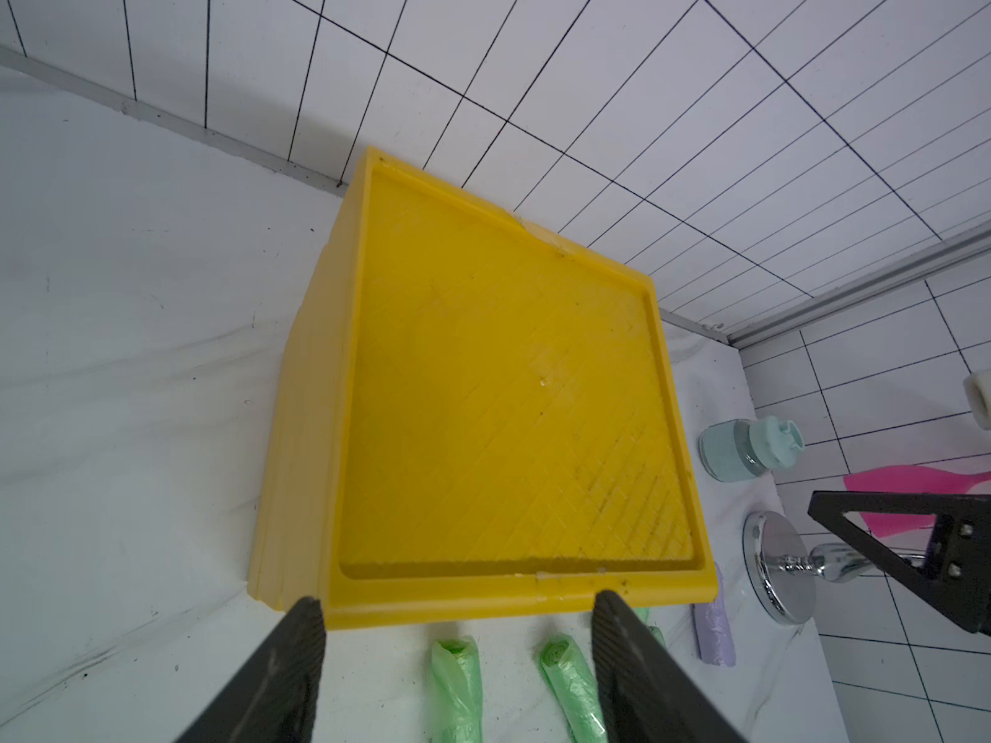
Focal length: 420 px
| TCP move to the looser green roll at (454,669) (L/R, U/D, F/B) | Right 0.5 centimetres; down 24.7 centimetres; forward 12.8 centimetres. |
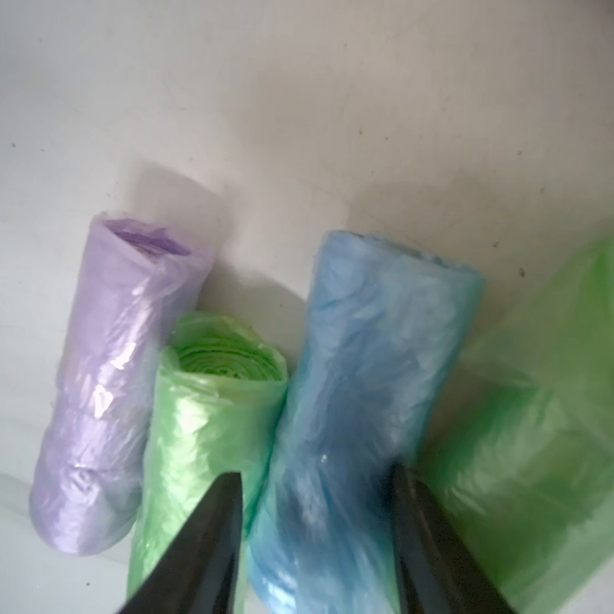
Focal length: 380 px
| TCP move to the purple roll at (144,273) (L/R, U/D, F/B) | Left 4.8 centimetres; up 4.3 centimetres; forward 3.0 centimetres. |
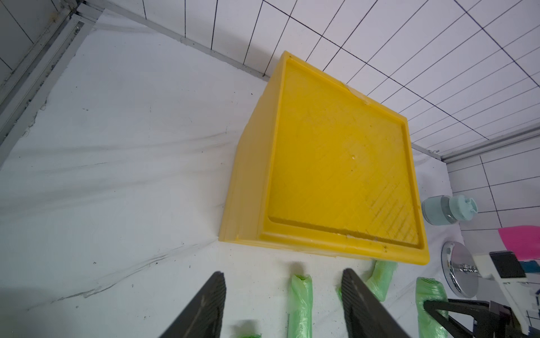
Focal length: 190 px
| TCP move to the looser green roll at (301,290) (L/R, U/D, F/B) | Right 3.8 centimetres; down 23.6 centimetres; forward 14.3 centimetres. |
